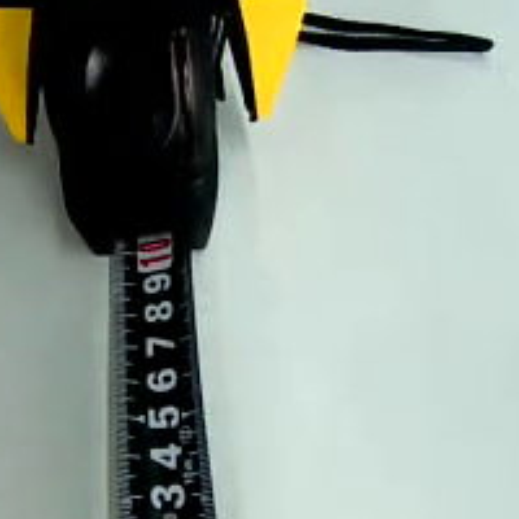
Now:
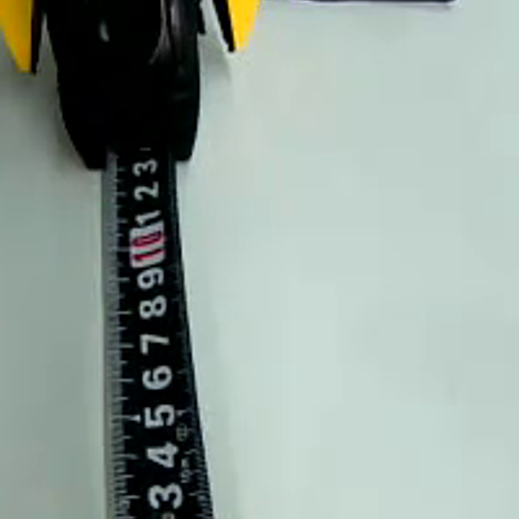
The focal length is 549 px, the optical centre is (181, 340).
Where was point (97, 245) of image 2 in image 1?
[103, 335]
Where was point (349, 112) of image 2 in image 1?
[375, 184]
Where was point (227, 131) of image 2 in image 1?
[247, 204]
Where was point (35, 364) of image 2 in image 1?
[37, 466]
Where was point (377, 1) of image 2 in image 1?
[405, 50]
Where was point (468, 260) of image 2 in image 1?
[494, 355]
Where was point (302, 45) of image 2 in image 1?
[326, 102]
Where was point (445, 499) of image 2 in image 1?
out of view
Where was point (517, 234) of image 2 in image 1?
out of view
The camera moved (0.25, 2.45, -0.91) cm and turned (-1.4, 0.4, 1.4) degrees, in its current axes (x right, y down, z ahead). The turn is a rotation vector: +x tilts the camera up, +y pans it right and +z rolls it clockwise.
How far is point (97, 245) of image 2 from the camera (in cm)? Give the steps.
Match in image 1: (103, 335)
Lens distortion: small
Corrected for the turn = (103, 335) rotated by (1.4, -0.4, -1.4) degrees = (99, 324)
Disparity in y = 324 − 245 = 79 px
Pixels from centre = 324 − 340 = -16 px
Depth = (focal length × move down − pixels from centre × move ahead) / disparity = (549 × 2.45 − (-16) × (-0.91)) / 79 = (1345.05 − 14.56) / 79 = 1330.49 / 79 = 16.8 cm
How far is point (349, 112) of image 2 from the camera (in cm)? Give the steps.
Match in image 1: (375, 184)
Lens distortion: too large to triangulate
Estimated depth ≈ 18.5 cm
